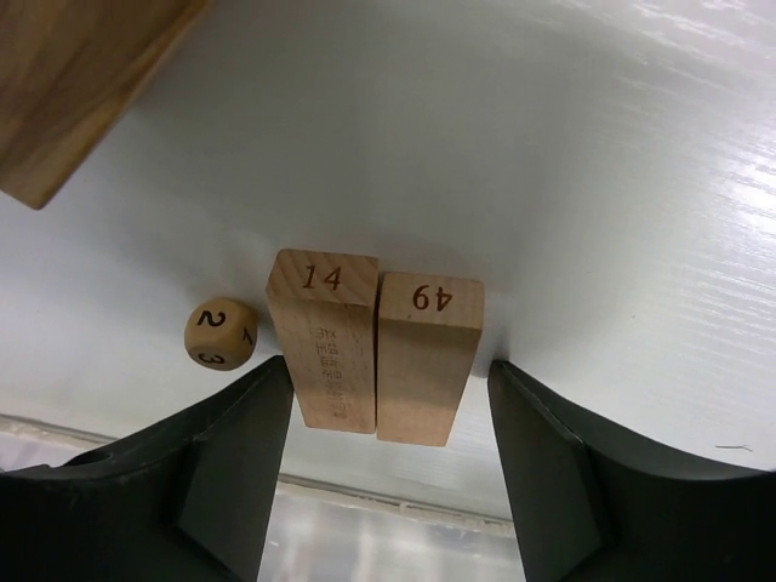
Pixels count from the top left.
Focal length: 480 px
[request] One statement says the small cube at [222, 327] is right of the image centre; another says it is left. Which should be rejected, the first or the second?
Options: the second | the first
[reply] the first
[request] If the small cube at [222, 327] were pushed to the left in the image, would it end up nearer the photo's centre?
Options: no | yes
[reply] no
